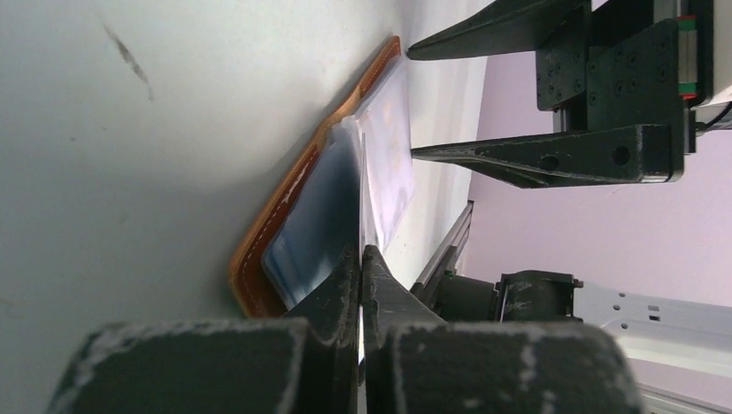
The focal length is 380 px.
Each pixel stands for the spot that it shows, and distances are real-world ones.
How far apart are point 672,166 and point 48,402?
193 mm

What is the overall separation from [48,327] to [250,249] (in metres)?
0.051

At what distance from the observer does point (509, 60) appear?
639 millimetres

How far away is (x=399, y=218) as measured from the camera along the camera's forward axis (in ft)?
0.745

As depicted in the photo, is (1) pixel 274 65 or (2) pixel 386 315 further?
(1) pixel 274 65

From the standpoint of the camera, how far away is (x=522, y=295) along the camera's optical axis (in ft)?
1.312

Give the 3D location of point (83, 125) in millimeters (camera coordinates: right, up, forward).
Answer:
(-51, 15, 69)

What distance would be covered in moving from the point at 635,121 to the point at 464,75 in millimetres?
292

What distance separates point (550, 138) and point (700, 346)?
0.977 feet

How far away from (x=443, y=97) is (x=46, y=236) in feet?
1.074

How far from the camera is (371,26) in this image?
178 millimetres

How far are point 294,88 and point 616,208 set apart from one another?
0.676 m

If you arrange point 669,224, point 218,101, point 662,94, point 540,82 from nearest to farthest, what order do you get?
point 218,101
point 662,94
point 540,82
point 669,224

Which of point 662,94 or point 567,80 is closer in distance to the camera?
point 662,94

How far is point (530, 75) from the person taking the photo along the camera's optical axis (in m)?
0.633

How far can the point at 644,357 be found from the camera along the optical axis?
1.150 feet

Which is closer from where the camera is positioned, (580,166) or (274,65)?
(274,65)

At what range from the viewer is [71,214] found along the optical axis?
0.227 feet

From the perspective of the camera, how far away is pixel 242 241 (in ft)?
0.374

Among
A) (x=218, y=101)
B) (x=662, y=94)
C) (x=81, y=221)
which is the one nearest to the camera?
(x=81, y=221)

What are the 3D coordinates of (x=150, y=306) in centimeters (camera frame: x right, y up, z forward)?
(-5.0, -2.3, 8.9)

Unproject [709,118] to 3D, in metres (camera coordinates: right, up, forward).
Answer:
(0.158, 0.041, 0.173)

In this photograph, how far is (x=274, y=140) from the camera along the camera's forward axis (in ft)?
0.402
